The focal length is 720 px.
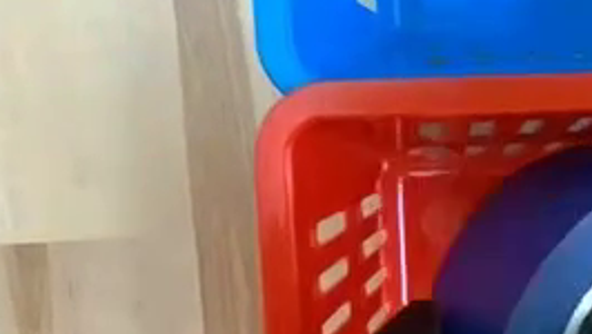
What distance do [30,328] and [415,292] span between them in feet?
0.26

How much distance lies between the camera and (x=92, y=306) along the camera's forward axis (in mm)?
158

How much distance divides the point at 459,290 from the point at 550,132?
26mm

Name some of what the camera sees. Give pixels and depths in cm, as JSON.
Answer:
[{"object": "blue tape roll", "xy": [539, 319], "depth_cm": 8.7}]

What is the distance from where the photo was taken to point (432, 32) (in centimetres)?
13.9

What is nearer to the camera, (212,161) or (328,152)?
(328,152)

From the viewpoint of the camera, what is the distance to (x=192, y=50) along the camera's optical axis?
15.1cm

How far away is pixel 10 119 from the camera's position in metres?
0.16

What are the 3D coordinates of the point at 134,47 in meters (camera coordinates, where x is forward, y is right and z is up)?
(0.153, -0.030, 0.023)

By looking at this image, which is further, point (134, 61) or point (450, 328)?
point (134, 61)

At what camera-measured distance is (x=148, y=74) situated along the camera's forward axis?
15.3 centimetres

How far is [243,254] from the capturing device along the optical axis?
0.15 meters

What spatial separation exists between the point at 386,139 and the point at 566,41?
0.05m

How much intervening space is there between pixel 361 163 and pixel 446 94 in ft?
0.12

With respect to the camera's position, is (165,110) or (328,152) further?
(165,110)

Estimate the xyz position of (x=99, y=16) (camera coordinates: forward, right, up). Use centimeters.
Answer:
(15.4, -3.7, 2.9)

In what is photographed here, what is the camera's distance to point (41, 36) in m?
0.16

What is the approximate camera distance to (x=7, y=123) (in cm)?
15.9
